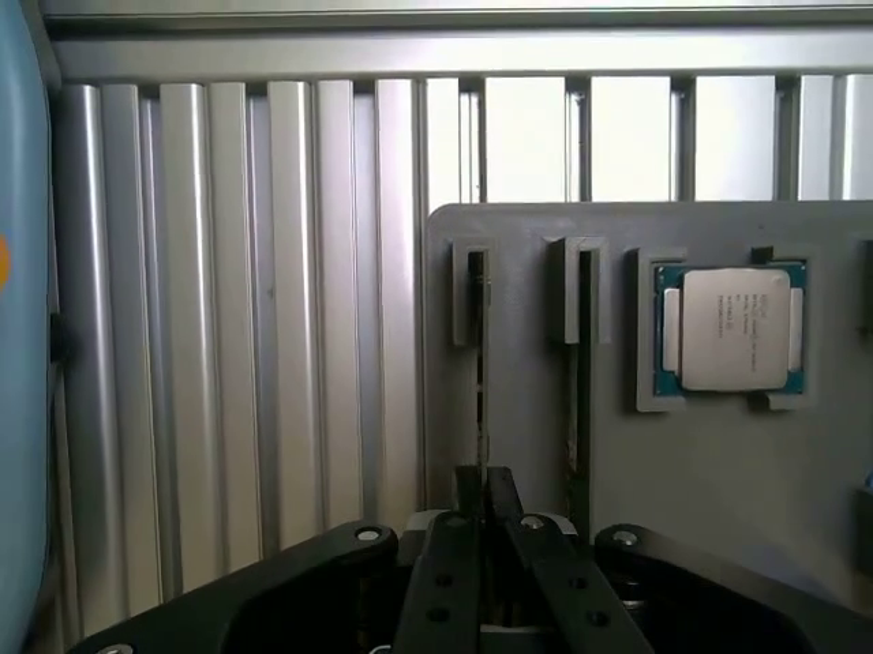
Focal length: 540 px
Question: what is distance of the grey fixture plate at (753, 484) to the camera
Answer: 20.0 cm

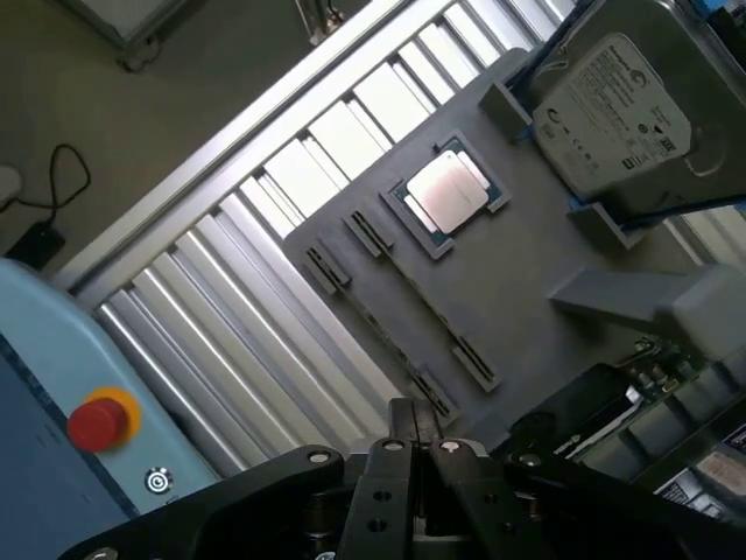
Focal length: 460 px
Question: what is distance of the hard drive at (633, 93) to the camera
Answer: 19.7 cm

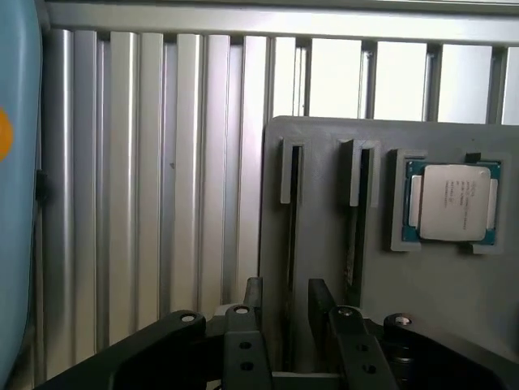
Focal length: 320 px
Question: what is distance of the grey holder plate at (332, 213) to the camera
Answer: 19.2 cm

